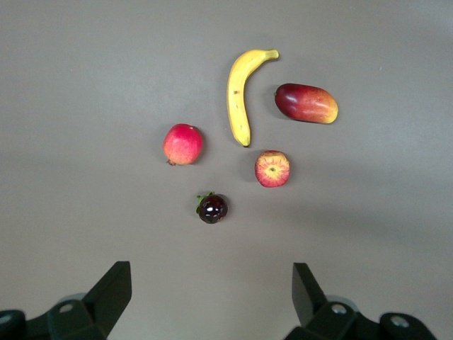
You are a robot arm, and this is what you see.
(1) Give your best guess for how wide the red fruit located at (182, 142) is. Give it in millimeters.
Solution: ~74 mm
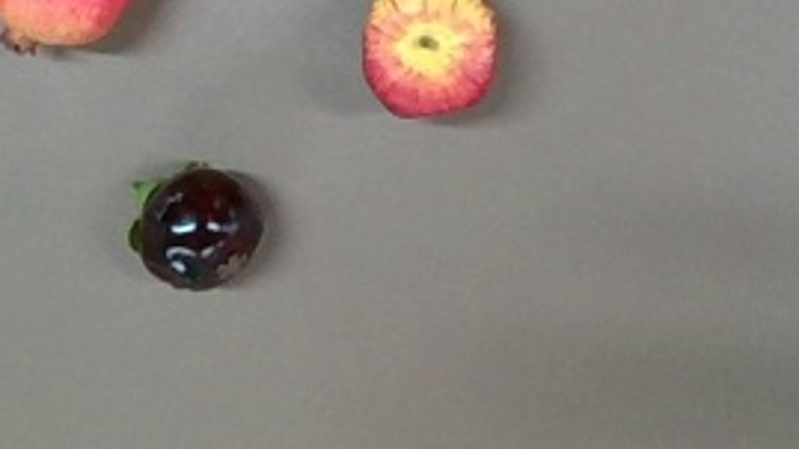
(2) Give your best guess for how wide the small dark fruit located at (194, 236) is. Give it in millimeters.
Solution: ~63 mm
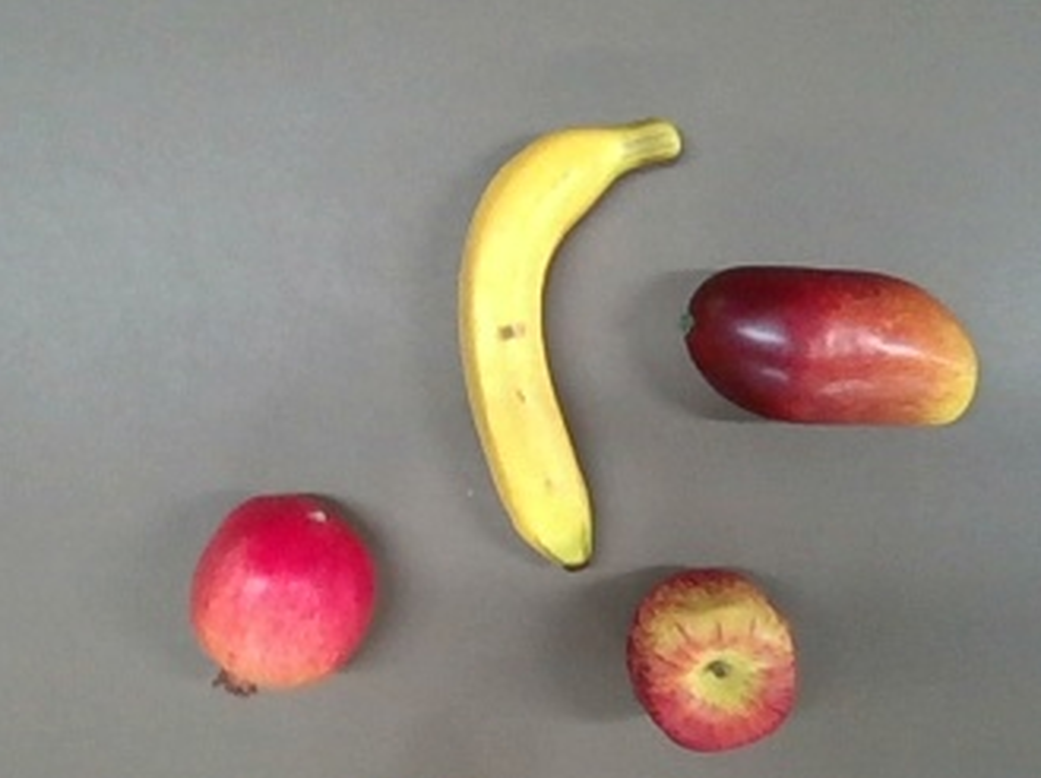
(3) Give your best guess for how wide the apple located at (713, 643) is. Give it in millimeters.
Solution: ~67 mm
